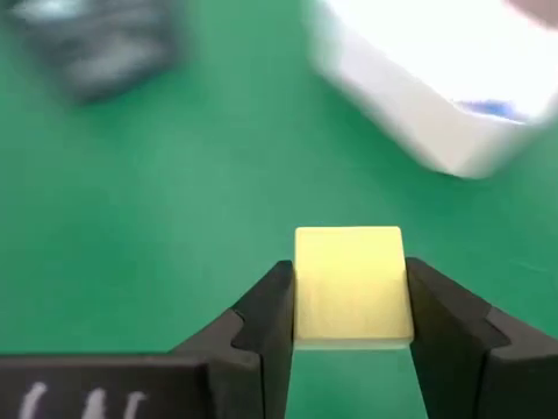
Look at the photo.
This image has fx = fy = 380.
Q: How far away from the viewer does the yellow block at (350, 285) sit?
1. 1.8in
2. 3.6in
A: 2
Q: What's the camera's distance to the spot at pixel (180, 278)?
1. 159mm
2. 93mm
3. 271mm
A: 3
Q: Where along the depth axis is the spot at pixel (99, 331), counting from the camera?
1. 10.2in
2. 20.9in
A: 1
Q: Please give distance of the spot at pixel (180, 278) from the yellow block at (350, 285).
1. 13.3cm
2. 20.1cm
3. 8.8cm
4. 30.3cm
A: 2
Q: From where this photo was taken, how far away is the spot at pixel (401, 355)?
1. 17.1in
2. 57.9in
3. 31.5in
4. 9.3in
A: 4
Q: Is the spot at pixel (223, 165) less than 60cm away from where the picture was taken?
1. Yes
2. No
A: 1
